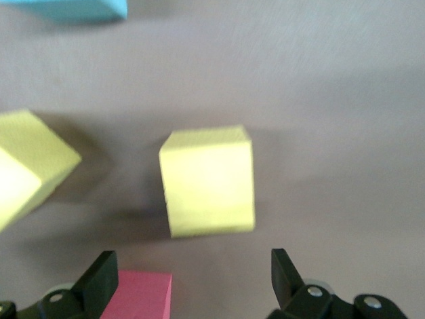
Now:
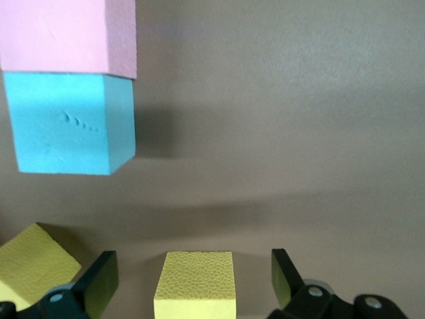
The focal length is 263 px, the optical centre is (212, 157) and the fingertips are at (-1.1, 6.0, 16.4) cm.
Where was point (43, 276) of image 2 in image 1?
[40, 154]
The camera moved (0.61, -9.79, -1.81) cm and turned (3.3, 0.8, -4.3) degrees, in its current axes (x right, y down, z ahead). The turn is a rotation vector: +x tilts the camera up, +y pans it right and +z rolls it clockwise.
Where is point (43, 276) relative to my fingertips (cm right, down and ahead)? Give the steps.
Same point in image 1: (40, 154)
Lens distortion: small
With the camera's turn undone = (40, 154) rotated by (-3.3, -0.8, 4.3) degrees = (35, 156)
Disparity in y = 156 − 276 = -120 px
Pixels from centre = 156 − 157 = -1 px
Depth = (focal length × move down − pixels from centre × move ahead) ÷ disparity = (263 × (-9.79) − (-1) × (-1.81)) ÷ (-120) = (-2574.77 − 1.81) ÷ (-120) = -2576.58 ÷ (-120) = 21.5 cm
Right of the camera ≈ -14.0 cm
Down from the camera ≈ 9.8 cm
From the fingertips = (right, down, depth) − fingertips = (-14.0, 9.8, 21.5) − (-1.1, 6.0, 16.4) = (-12.9, 3.8, 5.1) cm
Would the fingertips close on that exact spot? no
